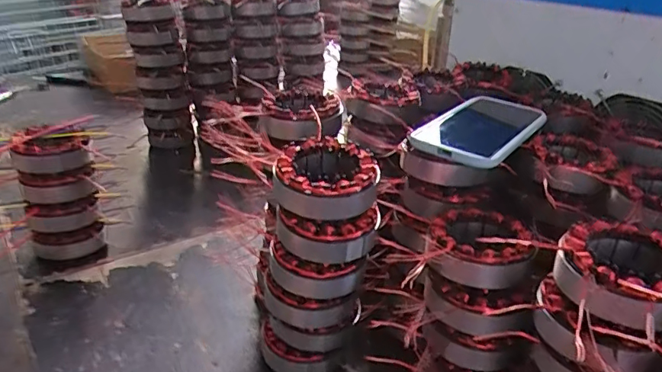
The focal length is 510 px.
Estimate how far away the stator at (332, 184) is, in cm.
44.2
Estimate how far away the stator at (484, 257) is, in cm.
42.9
